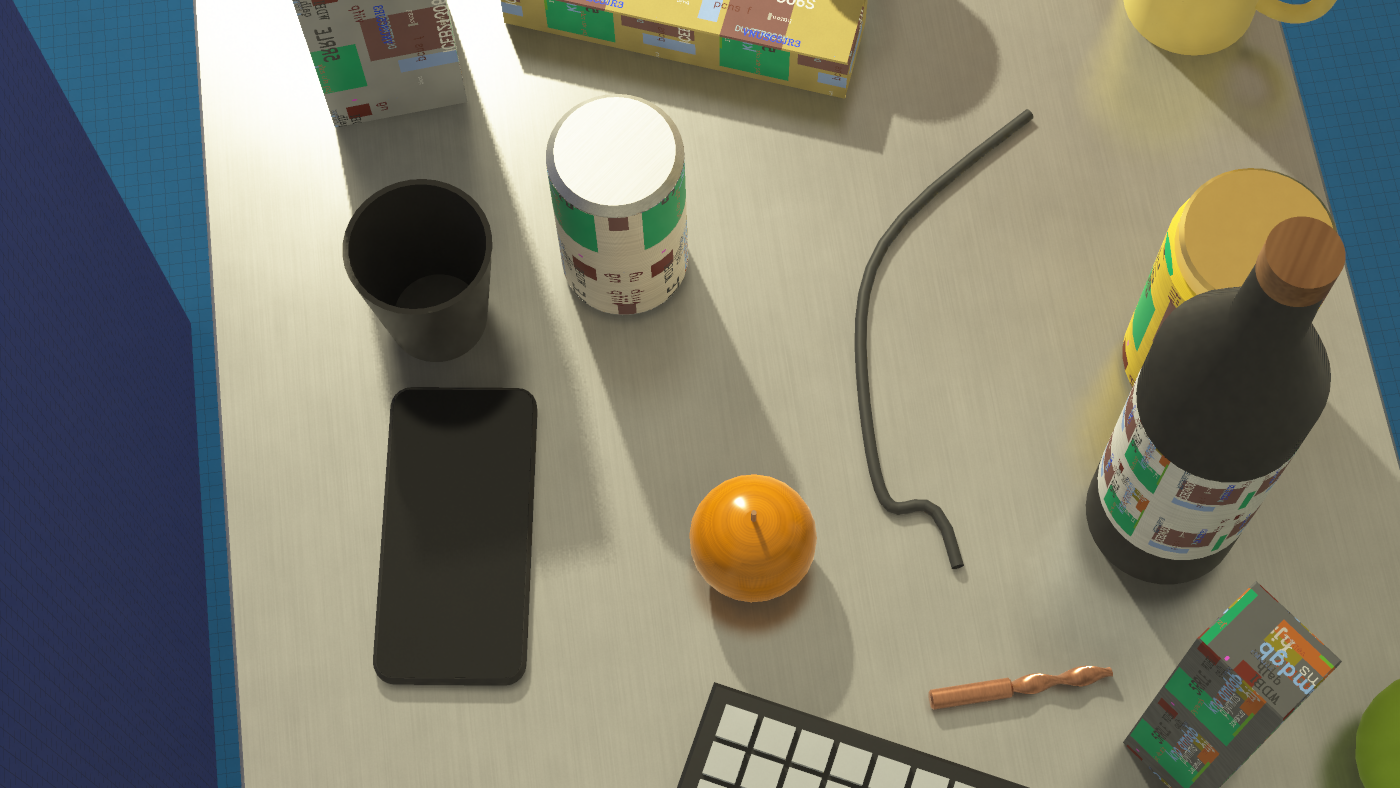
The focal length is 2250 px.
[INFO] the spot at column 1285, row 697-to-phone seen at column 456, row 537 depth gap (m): 0.215
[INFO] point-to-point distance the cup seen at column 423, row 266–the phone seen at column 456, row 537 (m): 0.148
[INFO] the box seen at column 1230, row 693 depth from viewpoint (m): 0.921
